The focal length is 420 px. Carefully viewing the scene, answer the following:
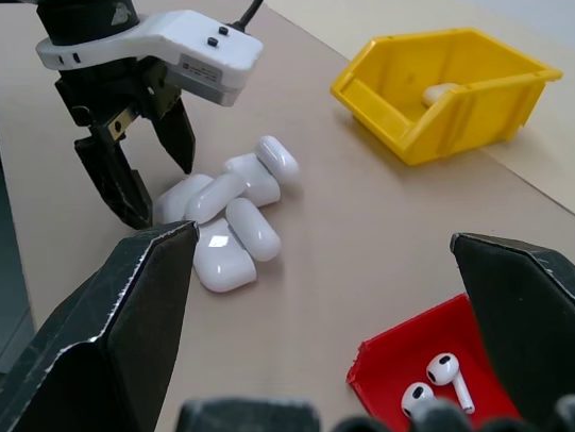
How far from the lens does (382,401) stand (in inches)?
8.15

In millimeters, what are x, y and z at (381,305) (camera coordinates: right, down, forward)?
(56, 54, 254)

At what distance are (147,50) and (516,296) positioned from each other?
19.6 cm

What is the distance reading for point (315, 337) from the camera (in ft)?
0.77

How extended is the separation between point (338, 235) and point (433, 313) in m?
0.10

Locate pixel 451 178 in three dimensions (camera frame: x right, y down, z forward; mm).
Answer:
(139, -32, 356)

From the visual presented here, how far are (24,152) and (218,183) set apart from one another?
0.559ft

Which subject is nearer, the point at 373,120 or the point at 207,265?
the point at 207,265

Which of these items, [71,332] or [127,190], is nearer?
[71,332]

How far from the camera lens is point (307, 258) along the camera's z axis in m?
0.28

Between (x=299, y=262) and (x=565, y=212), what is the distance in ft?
0.75

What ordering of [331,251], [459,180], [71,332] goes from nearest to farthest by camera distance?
[71,332]
[331,251]
[459,180]

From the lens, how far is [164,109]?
0.26 metres

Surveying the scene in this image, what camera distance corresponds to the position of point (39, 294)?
24.2cm

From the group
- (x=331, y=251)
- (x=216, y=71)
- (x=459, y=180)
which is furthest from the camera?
(x=459, y=180)

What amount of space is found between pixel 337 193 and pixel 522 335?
25.6cm

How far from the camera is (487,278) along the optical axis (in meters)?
0.09

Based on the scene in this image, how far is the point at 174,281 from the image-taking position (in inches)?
3.28

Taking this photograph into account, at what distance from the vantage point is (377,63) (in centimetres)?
39.7

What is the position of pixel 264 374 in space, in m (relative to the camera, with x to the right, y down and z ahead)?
(-0.012, 0.080, 0.217)

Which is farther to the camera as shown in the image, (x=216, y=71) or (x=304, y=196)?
(x=304, y=196)

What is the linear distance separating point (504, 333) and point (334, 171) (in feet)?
0.90

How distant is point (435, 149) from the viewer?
0.36m
